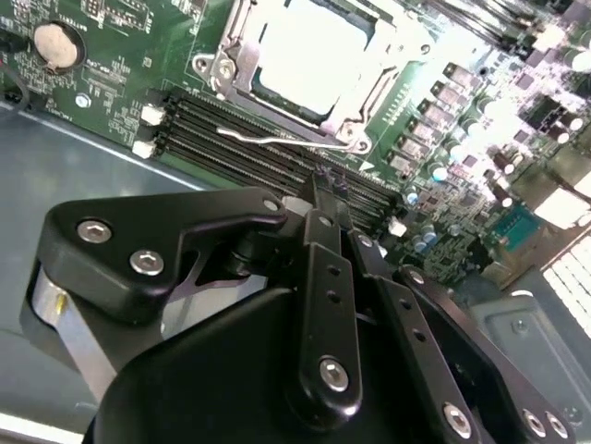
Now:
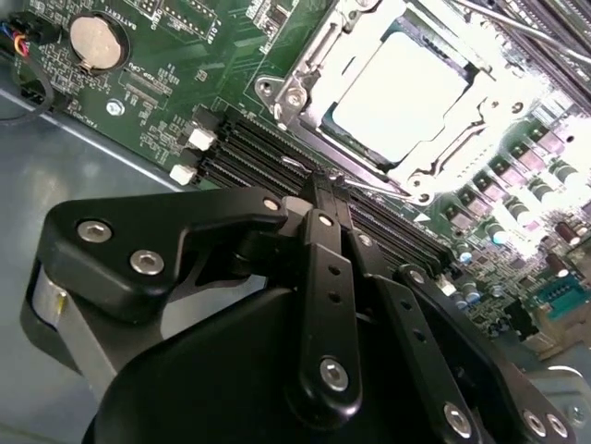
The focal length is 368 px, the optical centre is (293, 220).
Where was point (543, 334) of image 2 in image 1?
[500, 264]
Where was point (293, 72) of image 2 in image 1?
[219, 47]
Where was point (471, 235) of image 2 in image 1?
[416, 177]
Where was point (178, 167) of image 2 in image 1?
[138, 143]
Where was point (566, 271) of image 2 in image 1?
[510, 200]
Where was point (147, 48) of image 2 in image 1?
[99, 45]
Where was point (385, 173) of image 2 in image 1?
[319, 126]
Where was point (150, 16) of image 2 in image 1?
[96, 17]
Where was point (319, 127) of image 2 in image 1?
[252, 91]
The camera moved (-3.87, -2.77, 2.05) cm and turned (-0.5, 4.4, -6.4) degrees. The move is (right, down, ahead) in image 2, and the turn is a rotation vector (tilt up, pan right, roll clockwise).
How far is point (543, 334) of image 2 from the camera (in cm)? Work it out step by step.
In image 1: (500, 264)
Lens distortion: small
With the camera's turn undone = (500, 264) rotated by (0.5, -4.4, 6.4) degrees = (458, 279)
Disparity in x = 458 - 543 = -85 px
Pixels from centre = 458 - 293 = 165 px
Depth = (focal length · move right - pixels from centre · move ahead) / disparity = (368 · (-3.87) - 165 · 2.05) / (-85) = (-1424.16 - 338.25) / (-85) = -1762.41 / (-85) = 20.7 cm
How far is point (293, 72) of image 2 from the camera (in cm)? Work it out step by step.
In image 1: (219, 47)
Lens distortion: small
With the camera's turn undone = (219, 47) rotated by (0.5, -4.4, 6.4) degrees = (209, 31)
Disparity in x = 209 - 293 = -84 px
Pixels from centre = 209 - 293 = -84 px
Depth = (focal length · move right - pixels from centre · move ahead) / disparity = (368 · (-3.87) - (-84) · 2.05) / (-84) = (-1424.16 - (-172.2)) / (-84) = -1251.96 / (-84) = 14.9 cm
